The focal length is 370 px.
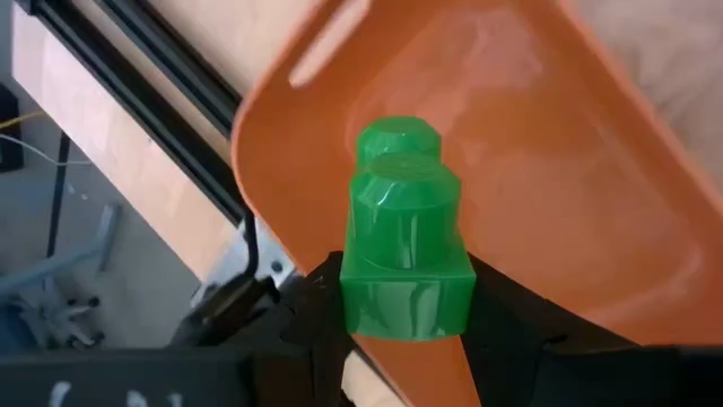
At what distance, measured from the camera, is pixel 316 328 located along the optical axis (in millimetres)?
62

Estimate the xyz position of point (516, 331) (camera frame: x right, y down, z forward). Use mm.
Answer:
(27, 22, 64)

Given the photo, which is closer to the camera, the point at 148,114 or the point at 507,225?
the point at 507,225

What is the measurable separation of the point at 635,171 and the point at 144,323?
2.690 metres

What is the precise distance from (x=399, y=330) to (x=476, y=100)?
0.137 metres

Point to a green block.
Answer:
(403, 244)

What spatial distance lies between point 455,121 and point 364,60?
57 mm

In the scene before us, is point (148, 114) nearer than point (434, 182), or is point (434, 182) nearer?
point (434, 182)

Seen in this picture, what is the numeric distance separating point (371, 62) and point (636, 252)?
16.3 cm

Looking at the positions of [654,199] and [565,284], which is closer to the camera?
[654,199]

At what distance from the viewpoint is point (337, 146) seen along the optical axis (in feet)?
0.708

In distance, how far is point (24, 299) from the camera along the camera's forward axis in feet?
8.204

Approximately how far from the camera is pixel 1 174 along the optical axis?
229.3cm

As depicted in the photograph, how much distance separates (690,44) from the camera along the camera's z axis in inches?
5.66

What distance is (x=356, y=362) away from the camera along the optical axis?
302 mm

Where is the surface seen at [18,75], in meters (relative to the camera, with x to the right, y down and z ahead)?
(-0.350, -0.134, 0.367)

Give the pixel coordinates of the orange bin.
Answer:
(531, 170)

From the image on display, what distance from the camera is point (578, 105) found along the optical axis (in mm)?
165

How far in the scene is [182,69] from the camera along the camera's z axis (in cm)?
24.0
